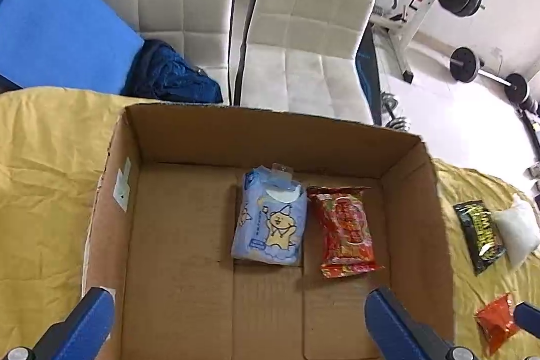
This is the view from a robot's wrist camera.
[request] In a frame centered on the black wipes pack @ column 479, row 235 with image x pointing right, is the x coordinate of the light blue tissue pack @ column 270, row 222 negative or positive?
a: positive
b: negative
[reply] b
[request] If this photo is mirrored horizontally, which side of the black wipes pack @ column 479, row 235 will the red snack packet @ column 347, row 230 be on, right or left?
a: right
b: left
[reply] a
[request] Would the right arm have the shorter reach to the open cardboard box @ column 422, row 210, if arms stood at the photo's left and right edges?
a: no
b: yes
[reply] b
